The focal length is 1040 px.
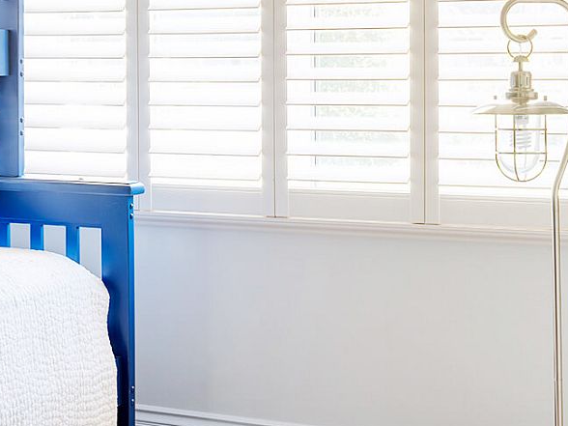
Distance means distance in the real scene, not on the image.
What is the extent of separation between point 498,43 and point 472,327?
2.59ft

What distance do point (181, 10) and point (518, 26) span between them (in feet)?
3.29

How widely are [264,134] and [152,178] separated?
0.39 m

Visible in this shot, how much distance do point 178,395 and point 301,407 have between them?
1.32 feet

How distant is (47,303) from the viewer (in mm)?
2461

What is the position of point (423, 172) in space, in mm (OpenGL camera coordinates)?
(387, 113, -2902)

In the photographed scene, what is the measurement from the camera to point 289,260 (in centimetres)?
312

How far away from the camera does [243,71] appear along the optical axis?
10.1ft

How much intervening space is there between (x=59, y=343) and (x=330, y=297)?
91cm

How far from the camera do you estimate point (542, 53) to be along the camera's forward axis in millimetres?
2728

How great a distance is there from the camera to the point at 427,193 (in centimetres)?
291

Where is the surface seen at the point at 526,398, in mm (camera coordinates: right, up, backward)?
(664, -505, -2904)

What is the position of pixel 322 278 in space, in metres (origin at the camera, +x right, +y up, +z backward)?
(0.11, -0.19, -3.09)

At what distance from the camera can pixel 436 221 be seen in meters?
2.91

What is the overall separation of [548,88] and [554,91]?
0.02 m

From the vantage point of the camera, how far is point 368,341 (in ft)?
10.0

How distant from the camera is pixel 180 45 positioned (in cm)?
314

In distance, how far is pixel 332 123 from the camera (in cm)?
298
